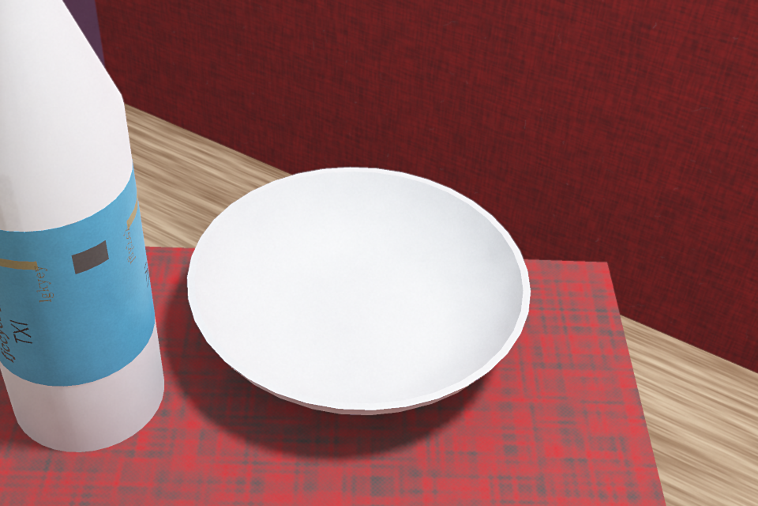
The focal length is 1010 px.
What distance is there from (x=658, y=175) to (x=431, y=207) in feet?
1.36

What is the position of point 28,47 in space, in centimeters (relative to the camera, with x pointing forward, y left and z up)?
(28.8, 9.9, 5.8)

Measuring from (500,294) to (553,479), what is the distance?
83 mm

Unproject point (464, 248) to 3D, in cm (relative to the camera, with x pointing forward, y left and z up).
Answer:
(46.2, -3.9, 0.2)

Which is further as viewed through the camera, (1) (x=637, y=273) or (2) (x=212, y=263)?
(1) (x=637, y=273)

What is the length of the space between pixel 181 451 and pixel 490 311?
0.14m

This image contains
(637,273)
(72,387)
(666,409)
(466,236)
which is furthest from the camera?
(637,273)

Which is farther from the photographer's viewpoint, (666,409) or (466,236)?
(466,236)

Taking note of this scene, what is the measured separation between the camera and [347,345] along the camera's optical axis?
43.5cm

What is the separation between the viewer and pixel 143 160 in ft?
1.73

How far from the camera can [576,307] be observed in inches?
18.29

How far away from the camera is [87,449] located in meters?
0.39

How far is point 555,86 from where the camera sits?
32.76 inches

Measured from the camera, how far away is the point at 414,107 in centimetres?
92.4

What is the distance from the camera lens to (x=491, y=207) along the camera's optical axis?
3.105ft

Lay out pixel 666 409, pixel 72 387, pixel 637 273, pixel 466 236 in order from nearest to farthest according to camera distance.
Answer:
pixel 72 387 → pixel 666 409 → pixel 466 236 → pixel 637 273

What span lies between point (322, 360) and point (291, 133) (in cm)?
62.6

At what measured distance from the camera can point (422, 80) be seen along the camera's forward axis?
900 millimetres

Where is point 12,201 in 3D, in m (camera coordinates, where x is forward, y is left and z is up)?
(0.307, 0.111, 0.016)

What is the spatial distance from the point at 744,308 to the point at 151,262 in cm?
57.3

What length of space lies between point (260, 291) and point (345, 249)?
4.8 centimetres

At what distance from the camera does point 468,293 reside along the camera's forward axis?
45.2 cm

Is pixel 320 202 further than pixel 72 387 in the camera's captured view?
Yes
